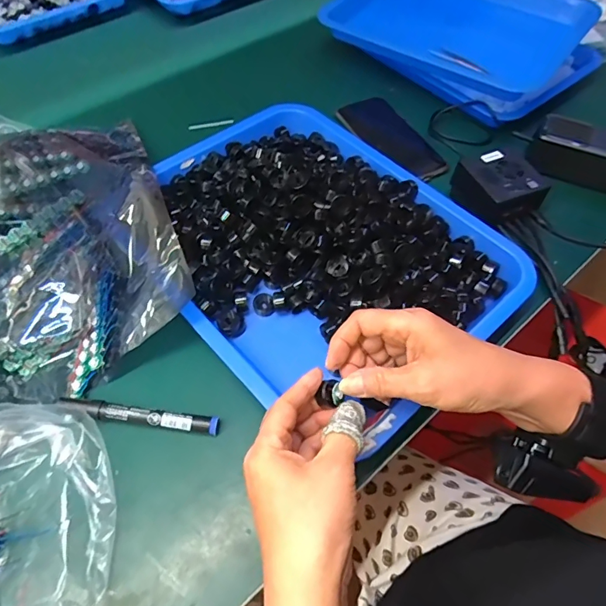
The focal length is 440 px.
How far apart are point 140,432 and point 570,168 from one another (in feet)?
1.844

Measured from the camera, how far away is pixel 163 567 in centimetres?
32.3

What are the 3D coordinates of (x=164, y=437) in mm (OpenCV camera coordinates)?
(-115, 112, 368)

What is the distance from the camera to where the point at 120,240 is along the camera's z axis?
44.4cm

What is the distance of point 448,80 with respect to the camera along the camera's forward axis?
1.902 feet

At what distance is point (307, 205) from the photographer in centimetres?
43.9

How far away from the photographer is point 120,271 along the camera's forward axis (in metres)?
0.431

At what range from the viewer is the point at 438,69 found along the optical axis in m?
0.575

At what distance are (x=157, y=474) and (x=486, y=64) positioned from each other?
0.749 metres

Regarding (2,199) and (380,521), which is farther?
(380,521)

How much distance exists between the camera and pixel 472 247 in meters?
0.473

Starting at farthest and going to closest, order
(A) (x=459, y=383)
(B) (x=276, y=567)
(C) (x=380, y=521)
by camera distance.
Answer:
(C) (x=380, y=521) → (A) (x=459, y=383) → (B) (x=276, y=567)

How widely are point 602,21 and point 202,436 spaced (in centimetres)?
83.7

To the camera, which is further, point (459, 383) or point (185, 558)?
point (185, 558)

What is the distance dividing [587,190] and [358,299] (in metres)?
0.364

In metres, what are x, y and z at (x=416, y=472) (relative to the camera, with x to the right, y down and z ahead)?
(0.141, 0.211, 0.551)

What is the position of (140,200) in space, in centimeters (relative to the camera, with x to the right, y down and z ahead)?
(-16.6, -10.5, 45.4)

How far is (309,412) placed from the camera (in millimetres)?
331

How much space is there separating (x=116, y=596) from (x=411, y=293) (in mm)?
336

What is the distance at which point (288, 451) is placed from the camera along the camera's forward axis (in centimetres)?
27.1

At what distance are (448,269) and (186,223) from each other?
278 mm

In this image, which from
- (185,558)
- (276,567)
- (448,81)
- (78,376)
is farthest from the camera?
(448,81)
